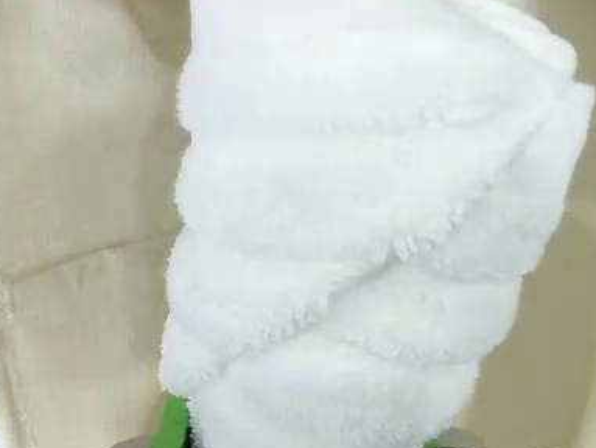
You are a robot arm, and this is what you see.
Work out whether the surface at 587,142 or the surface at 453,311 is the more distant one.

The surface at 587,142 lies farther out.

Tell me the distance from the viewpoint to the surface at 431,249.

That's 8.7 centimetres.

Camera distance of the surface at 585,95?

Roughly 8.5 centimetres from the viewpoint.

